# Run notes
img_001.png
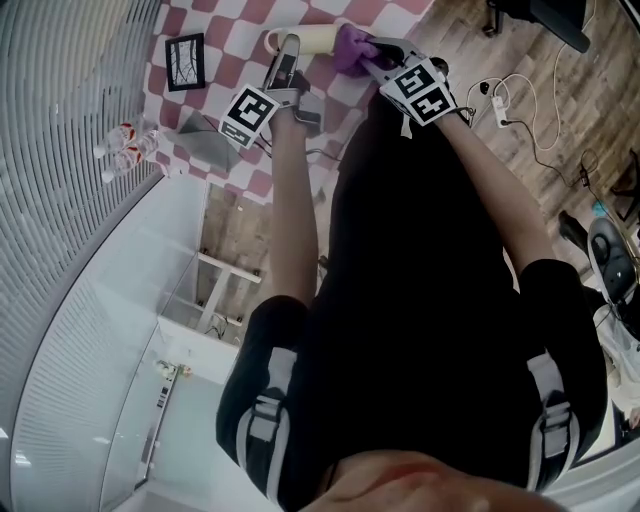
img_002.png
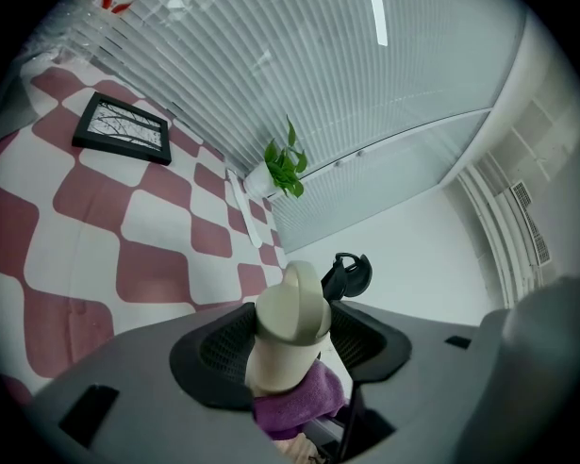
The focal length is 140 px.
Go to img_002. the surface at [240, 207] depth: 34.2 cm
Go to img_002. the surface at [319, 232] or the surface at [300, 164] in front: The surface at [300, 164]
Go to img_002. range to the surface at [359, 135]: 47.0 cm
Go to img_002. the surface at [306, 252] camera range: 163.3 cm
